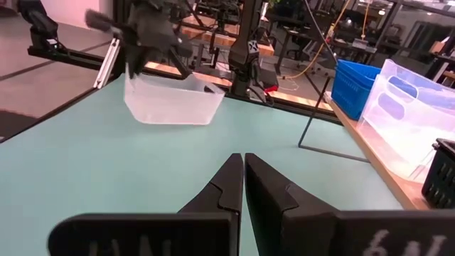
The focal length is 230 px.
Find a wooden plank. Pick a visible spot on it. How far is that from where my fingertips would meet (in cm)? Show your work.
Where the fingertips would meet: pixel (249, 166), depth: about 10.9 cm
Wooden plank: pixel (405, 188), depth: about 23.9 cm
Forward = object depth - fingertip depth = 23.9 - 10.9 = 13.0 cm
Right of the fingertips: about 17.6 cm
Down from the fingertips: about 4.6 cm
Total distance = sqrt(forward^2 + right^2 + down^2) = sqrt(13.0^2 + 17.6^2 + 4.6^2) = 22.4 cm
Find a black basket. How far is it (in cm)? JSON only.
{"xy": [438, 189], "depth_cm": 21.3}
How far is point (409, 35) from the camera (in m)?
3.42
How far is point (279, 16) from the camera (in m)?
3.57
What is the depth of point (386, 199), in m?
0.45
